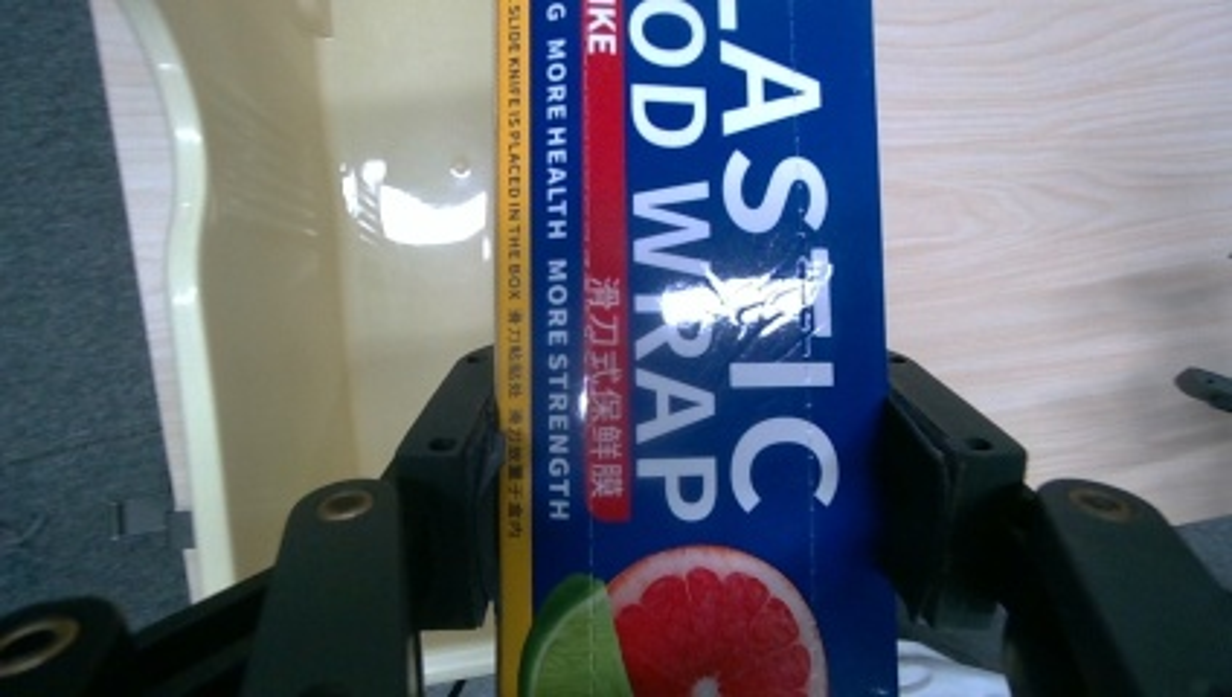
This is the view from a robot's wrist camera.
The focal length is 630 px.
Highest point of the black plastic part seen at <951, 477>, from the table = 0.299 m.
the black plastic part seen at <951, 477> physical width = 0.020 m.
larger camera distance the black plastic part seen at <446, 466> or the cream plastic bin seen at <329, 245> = The cream plastic bin.
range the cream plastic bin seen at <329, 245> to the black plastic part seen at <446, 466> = 0.284 m.
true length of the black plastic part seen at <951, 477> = 0.036 m.
